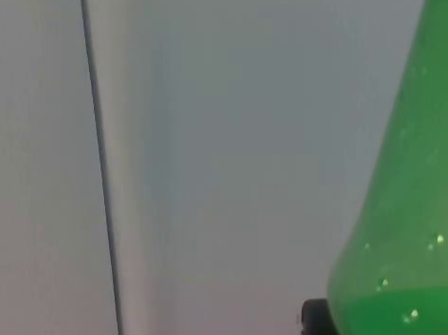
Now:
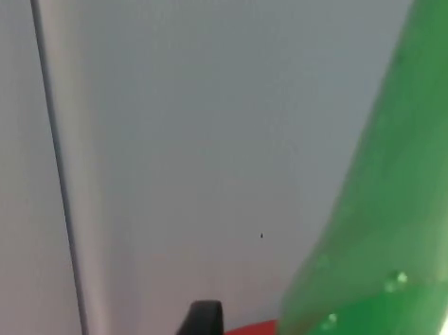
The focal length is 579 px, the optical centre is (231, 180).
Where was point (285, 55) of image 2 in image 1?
[322, 163]
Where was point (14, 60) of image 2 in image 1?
[80, 187]
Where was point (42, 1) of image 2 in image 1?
[106, 135]
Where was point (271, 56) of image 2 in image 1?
[308, 165]
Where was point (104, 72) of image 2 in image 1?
[157, 191]
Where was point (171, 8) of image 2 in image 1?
[219, 130]
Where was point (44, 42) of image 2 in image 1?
[107, 169]
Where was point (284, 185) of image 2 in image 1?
[319, 281]
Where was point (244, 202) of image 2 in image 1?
[281, 300]
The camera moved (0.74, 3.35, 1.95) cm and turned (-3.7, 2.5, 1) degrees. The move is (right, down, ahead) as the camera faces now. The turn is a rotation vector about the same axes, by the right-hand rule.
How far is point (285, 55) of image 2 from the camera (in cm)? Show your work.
Match in image 1: (322, 163)
Lens distortion: small
With the camera's turn undone = (322, 163) rotated by (3.7, -2.5, -1) degrees = (296, 124)
Shift in y = 124 - 55 = 69 px
Pixels from centre = 124 - 180 = -56 px
Depth = (focal length * move down - pixels from centre * move ahead) / shift = (579 * 3.35 - (-56) * 1.95) / 69 = (1939.65 - (-109.2)) / 69 = 2048.85 / 69 = 29.7 cm
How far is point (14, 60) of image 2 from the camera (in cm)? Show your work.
Match in image 1: (80, 187)
Lens distortion: small
With the camera's turn undone = (80, 187) rotated by (3.7, -2.5, -1) degrees = (52, 152)
Shift in y = 152 - 60 = 92 px
Pixels from centre = 152 - 180 = -28 px
Depth = (focal length * move down - pixels from centre * move ahead) / shift = (579 * 3.35 - (-28) * 1.95) / 92 = (1939.65 - (-54.6)) / 92 = 1994.25 / 92 = 21.7 cm
